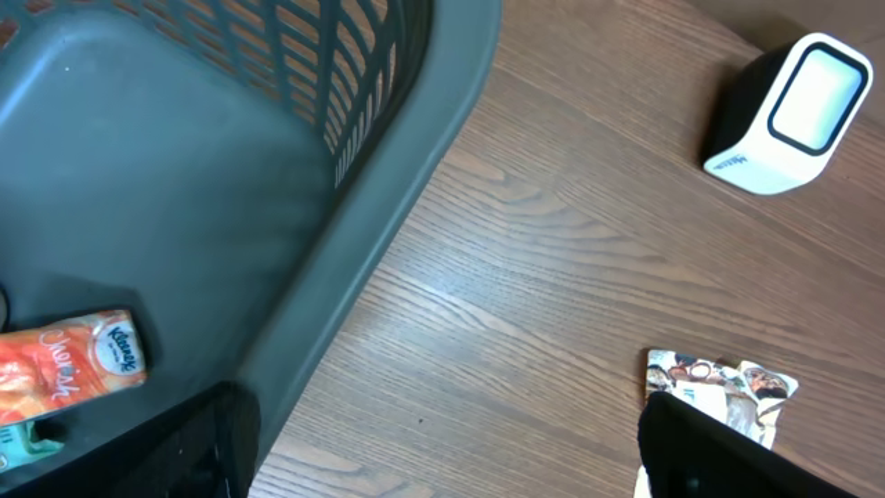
Prompt: Which direction, left or right, aligns the end effector with the orange packet at (72, 360)?
Response: left

Prompt: How far ahead of your fingertips is the orange packet at (72, 360), counting only the way the gripper faces?
Response: 0.146 m

